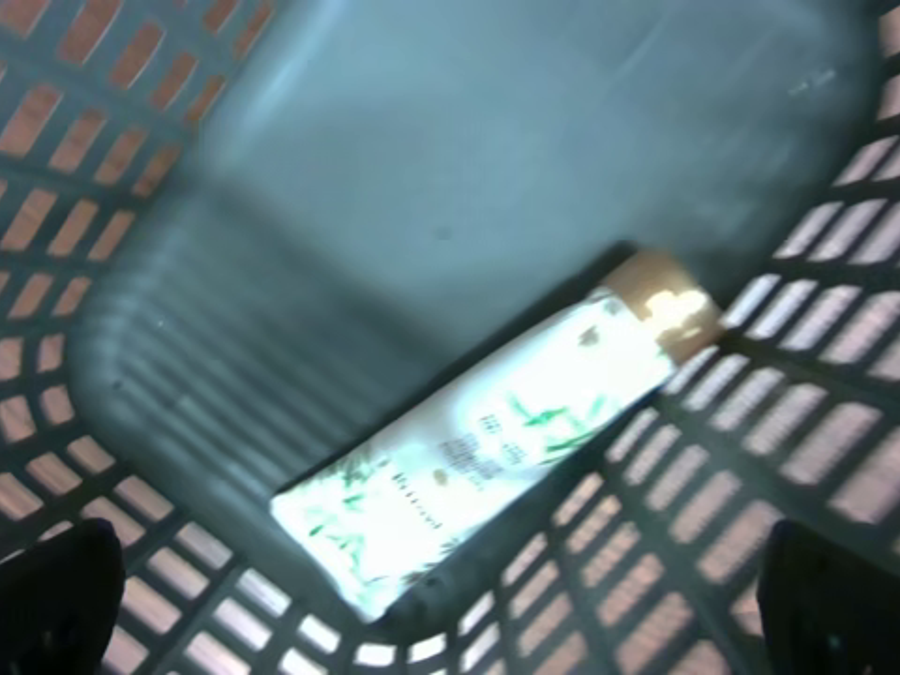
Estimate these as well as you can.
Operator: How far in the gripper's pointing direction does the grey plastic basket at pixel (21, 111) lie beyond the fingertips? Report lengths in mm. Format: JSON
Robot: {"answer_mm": 138}
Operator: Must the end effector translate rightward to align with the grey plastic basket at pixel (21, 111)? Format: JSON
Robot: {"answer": false}
